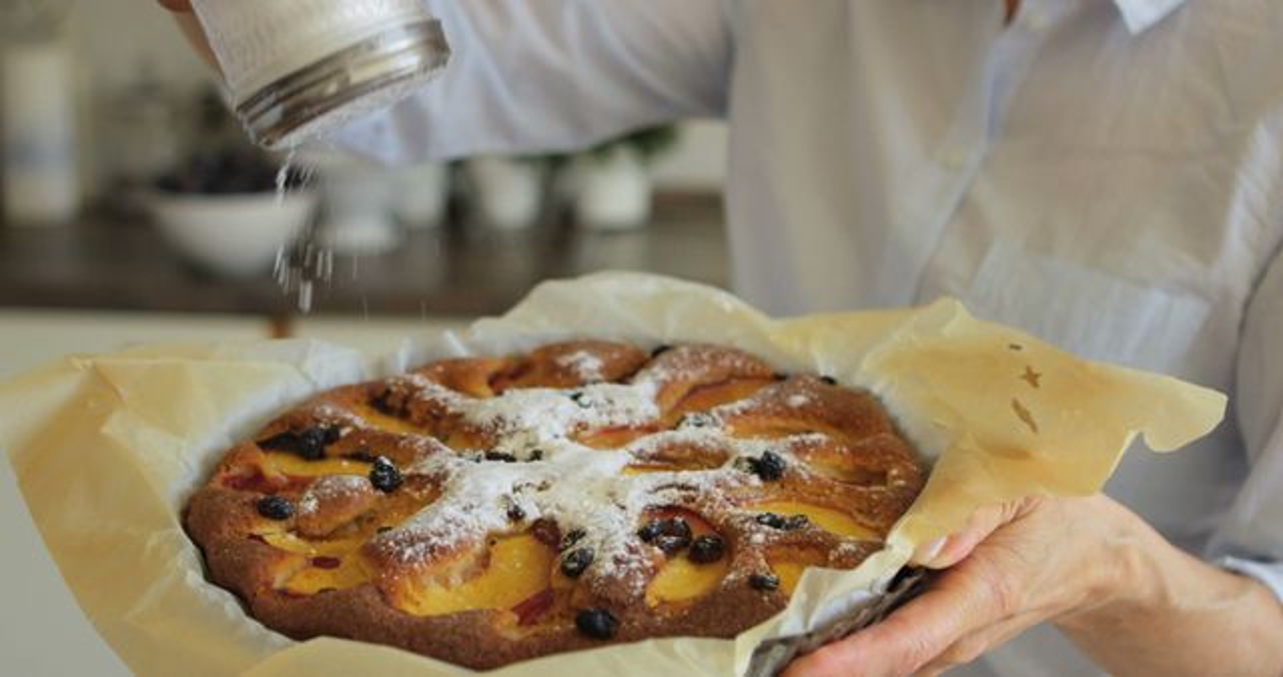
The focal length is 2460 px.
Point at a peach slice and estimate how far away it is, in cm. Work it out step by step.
Pixel: (486, 583)
Edges: (401, 607), (554, 557)
Span in the image = sqrt((554 - 401)^2 + (607 - 557)^2) = 161 px
Physical span: about 5.3 cm
Depth = focal length * physical span / span in the image = 2460 * 5.3 / 161 = 81.0 cm
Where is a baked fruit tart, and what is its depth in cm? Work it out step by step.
Pixel: (552, 503)
Edges: (191, 533), (919, 467)
Span in the image = sqrt((919 - 191)^2 + (533 - 467)^2) = 731 px
Physical span: about 25.1 cm
Depth = focal length * physical span / span in the image = 2460 * 25.1 / 731 = 84.5 cm
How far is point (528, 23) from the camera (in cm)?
113.6
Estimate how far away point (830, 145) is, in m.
1.10
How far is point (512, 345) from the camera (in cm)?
100.4
